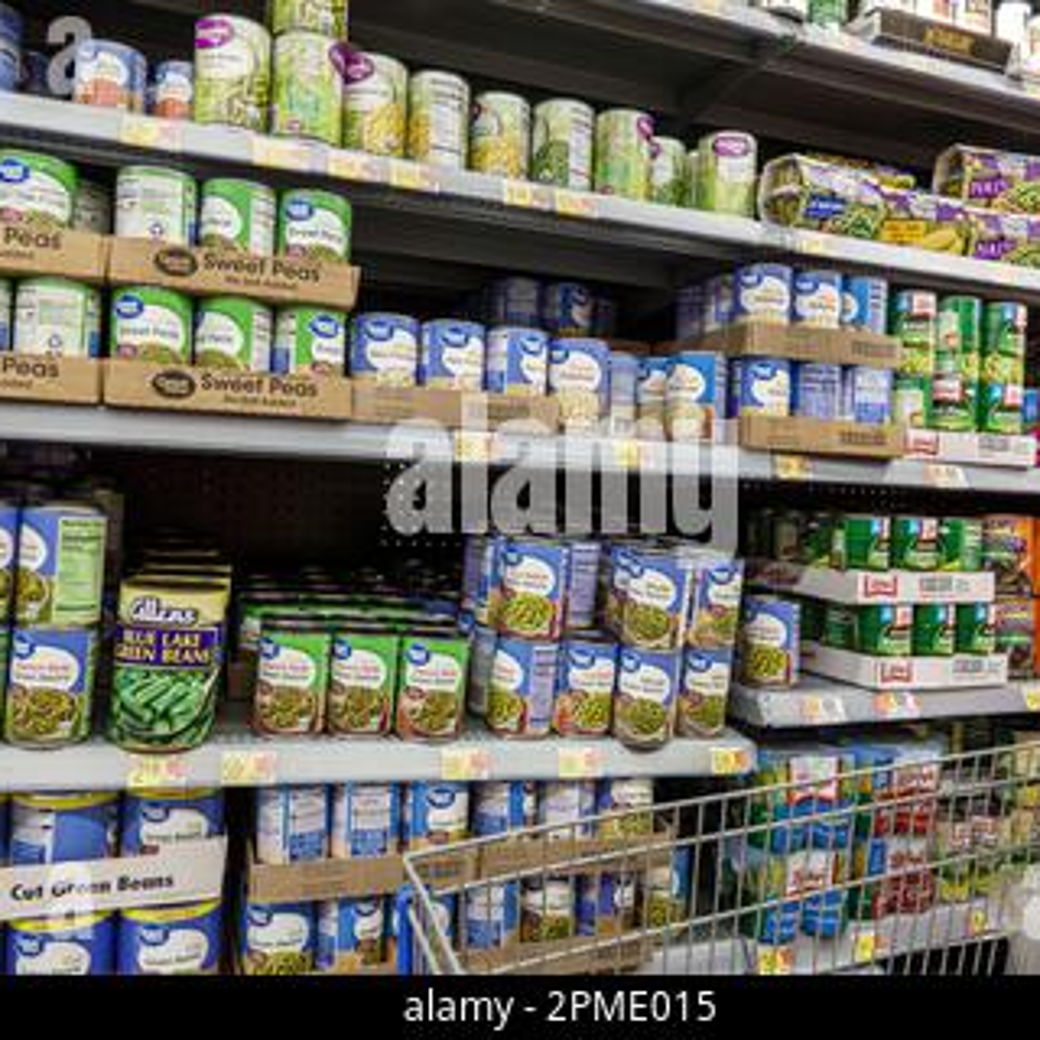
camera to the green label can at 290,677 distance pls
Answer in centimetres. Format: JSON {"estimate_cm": 96.4}
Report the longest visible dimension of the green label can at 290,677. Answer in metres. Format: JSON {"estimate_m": 0.102}
